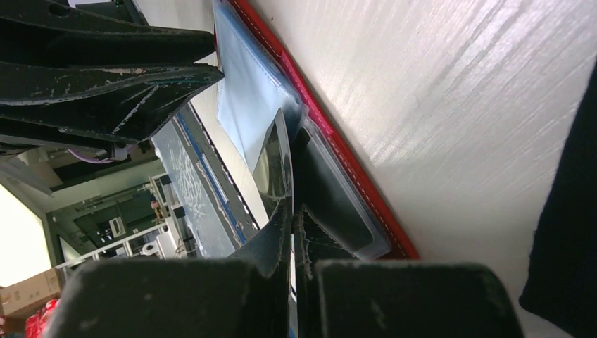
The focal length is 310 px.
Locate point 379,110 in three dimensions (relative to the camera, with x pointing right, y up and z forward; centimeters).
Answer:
(2.7, 1.9, 9.7)

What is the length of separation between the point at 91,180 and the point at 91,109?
5.291 m

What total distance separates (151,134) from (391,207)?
171 mm

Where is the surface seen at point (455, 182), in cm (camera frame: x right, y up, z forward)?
(4.3, -0.3, 8.2)

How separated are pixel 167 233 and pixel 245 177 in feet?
2.932

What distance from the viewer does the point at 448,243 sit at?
0.301 feet

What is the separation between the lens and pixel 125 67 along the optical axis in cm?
16.2

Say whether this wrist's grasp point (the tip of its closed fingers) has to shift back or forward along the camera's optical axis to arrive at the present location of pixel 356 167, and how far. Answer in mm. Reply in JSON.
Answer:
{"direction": "back", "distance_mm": 35}

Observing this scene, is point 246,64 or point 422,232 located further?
point 246,64

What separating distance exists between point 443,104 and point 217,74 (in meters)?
0.136

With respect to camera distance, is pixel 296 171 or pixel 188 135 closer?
pixel 296 171

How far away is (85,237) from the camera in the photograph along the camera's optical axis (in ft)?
14.337

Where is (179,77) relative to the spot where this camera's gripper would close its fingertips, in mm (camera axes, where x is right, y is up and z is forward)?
(-65, 69, 22)

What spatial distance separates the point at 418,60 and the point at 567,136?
37mm

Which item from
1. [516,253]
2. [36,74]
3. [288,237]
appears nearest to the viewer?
[516,253]

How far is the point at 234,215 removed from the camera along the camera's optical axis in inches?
12.63

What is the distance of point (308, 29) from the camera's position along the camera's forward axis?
114 millimetres

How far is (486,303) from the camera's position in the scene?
0.031 metres

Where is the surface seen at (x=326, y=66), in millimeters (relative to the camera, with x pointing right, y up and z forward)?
(11, 38, 112)

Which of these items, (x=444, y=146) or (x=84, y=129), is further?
(x=84, y=129)

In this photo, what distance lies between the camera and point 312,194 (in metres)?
0.140

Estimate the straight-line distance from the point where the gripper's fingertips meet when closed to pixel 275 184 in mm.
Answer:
17

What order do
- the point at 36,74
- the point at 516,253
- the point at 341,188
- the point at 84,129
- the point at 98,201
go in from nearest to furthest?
the point at 516,253 < the point at 341,188 < the point at 36,74 < the point at 84,129 < the point at 98,201

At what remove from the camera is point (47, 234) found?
4062mm

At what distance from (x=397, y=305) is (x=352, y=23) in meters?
0.088

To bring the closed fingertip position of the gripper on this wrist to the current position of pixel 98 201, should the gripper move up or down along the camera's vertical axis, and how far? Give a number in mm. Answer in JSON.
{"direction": "down", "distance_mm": 455}

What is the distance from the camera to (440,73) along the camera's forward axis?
7.6 centimetres
